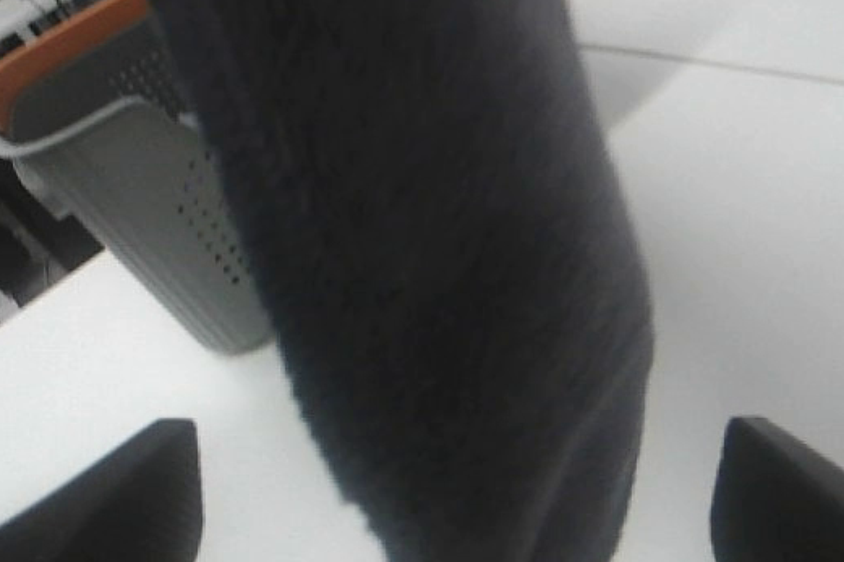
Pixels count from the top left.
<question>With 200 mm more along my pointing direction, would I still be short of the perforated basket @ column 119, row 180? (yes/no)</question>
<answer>Yes.</answer>
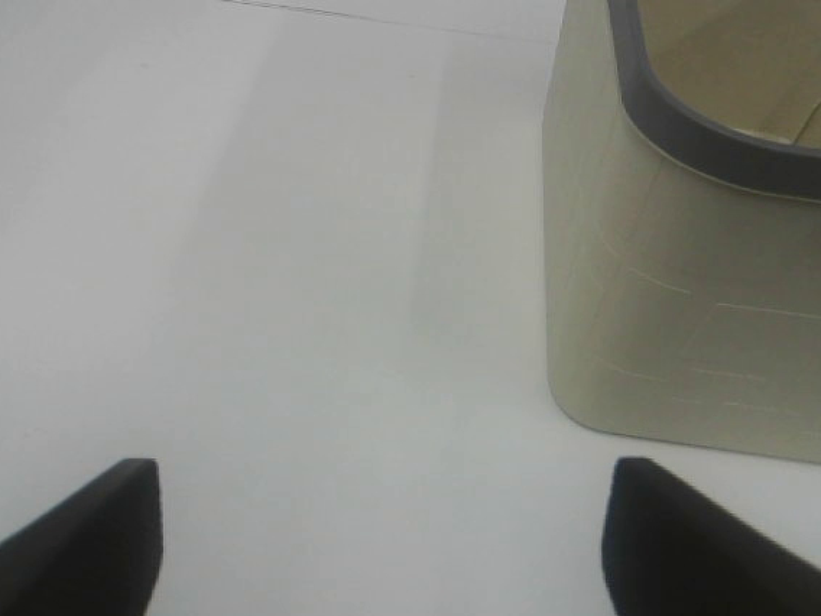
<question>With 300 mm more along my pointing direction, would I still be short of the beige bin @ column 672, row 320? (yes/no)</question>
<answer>No.</answer>
